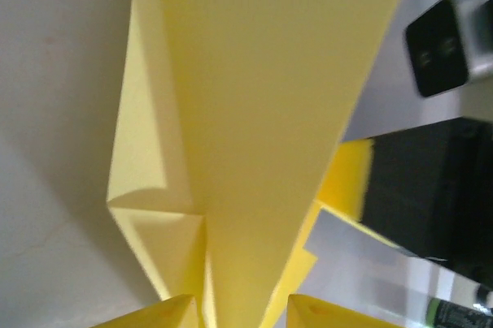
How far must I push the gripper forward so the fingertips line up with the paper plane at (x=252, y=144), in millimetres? approximately 29 millimetres
